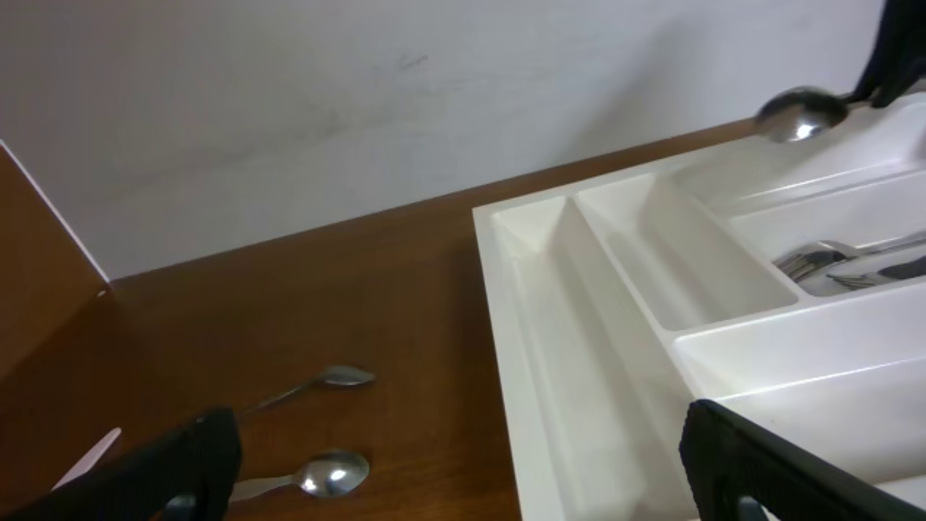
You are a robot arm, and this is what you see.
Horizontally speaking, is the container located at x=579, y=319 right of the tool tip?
Yes.
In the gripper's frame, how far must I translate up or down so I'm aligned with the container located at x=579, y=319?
12.9cm down.
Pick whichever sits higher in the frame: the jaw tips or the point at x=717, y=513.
The jaw tips.
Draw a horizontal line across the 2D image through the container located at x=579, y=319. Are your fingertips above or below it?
Below.
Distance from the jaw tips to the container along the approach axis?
23.8cm.
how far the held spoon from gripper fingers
36.3cm.
